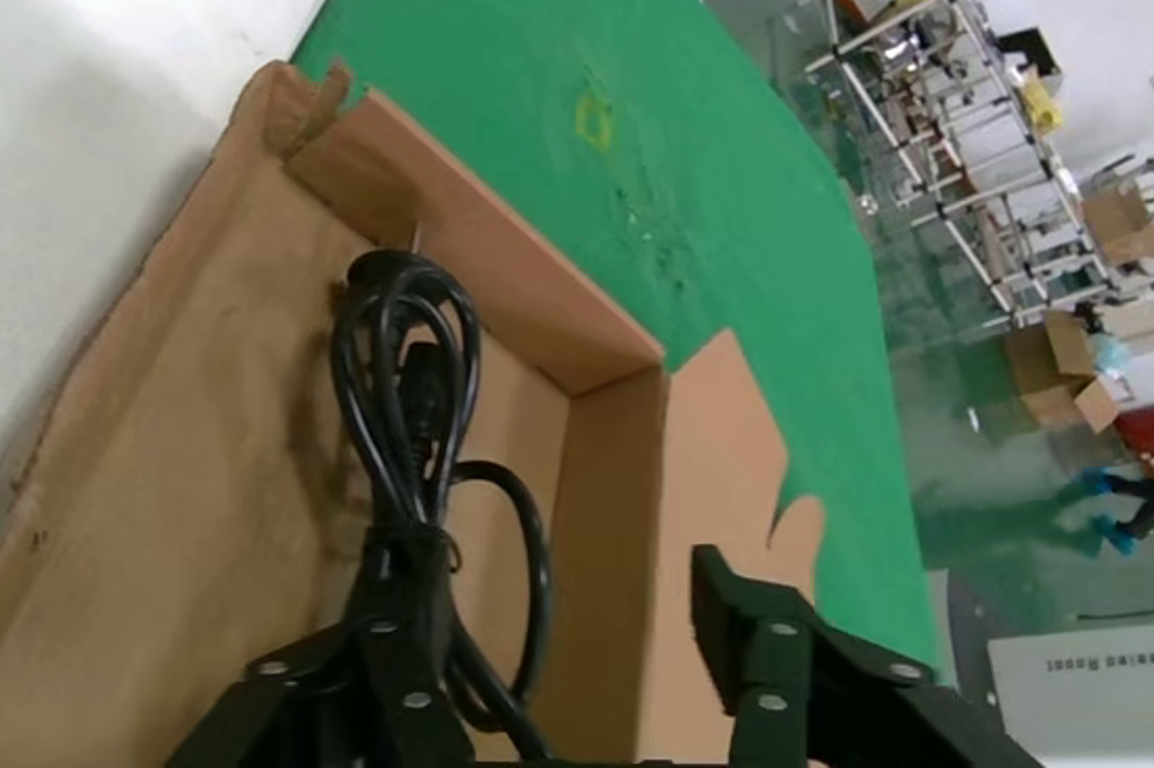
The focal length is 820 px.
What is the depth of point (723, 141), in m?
0.661
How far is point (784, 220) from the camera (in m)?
0.693
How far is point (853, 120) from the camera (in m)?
4.356
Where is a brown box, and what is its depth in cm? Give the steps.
Position in the image: (1060, 386)
Endpoints: (1036, 324), (1077, 421)
Span in the image = sqrt((1077 - 1036)^2 + (421 - 324)^2) = 105 px
Physical span ≈ 59.7 cm
Depth = focal length * physical span / span in the image = 820 * 59.7 / 105 = 466.2 cm
